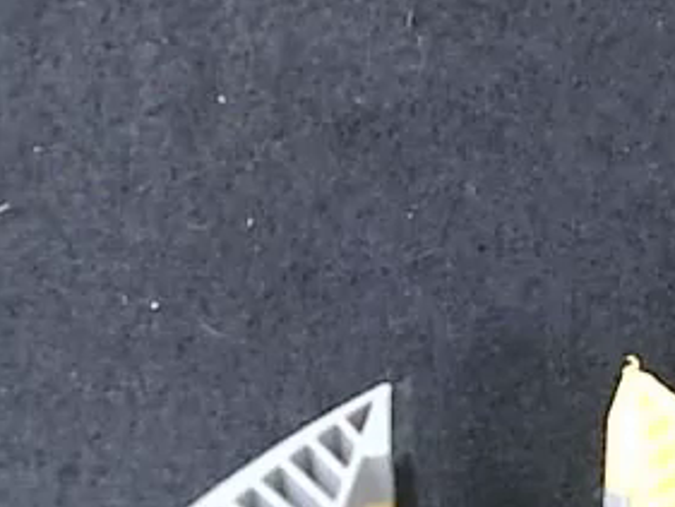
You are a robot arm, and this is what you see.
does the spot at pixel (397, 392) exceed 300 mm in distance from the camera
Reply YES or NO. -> NO
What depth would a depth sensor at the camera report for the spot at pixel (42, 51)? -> 155 mm
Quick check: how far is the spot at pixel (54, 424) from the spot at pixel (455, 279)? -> 55 mm
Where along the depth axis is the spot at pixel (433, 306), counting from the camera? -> 140 mm
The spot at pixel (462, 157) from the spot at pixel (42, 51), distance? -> 59 mm
